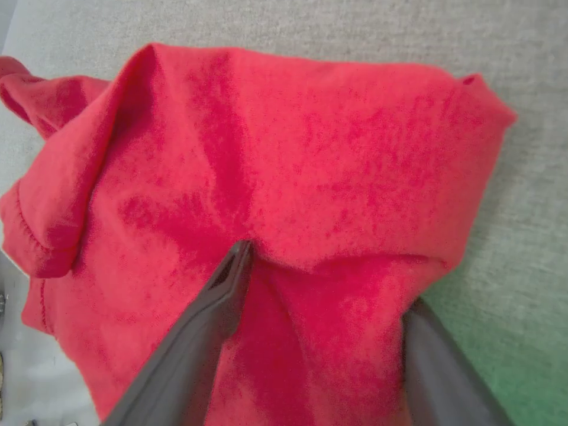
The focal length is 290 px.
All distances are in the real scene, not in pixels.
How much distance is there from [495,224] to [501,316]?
22mm

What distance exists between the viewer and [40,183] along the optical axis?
0.141 m

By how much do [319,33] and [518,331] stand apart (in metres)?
0.101

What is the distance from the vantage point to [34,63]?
0.847 ft

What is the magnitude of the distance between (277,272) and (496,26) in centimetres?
9.1

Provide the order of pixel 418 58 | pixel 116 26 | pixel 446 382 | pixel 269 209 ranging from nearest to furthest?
1. pixel 446 382
2. pixel 418 58
3. pixel 269 209
4. pixel 116 26

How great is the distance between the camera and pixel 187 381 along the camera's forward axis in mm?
62

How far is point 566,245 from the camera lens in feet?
0.188

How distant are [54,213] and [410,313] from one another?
148 mm

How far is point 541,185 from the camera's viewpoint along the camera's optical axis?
61mm

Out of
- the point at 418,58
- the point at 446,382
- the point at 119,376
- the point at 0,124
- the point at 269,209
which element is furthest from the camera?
the point at 0,124

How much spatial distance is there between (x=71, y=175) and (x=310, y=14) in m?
0.112

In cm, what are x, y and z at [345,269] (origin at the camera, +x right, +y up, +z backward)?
(1.8, -1.7, -8.5)

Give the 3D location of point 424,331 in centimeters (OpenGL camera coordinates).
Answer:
(3.5, -2.9, -6.7)

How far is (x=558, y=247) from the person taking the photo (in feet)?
0.191

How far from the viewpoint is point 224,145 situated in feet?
0.351

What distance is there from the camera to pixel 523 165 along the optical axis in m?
0.064

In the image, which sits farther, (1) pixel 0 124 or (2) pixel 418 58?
(1) pixel 0 124

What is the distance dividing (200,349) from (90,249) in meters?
0.098

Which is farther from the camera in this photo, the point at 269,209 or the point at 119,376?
the point at 119,376

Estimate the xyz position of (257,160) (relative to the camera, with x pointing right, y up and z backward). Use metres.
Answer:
(-0.009, 0.018, -0.102)

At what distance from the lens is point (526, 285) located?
0.201 feet

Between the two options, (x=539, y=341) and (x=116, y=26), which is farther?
(x=116, y=26)
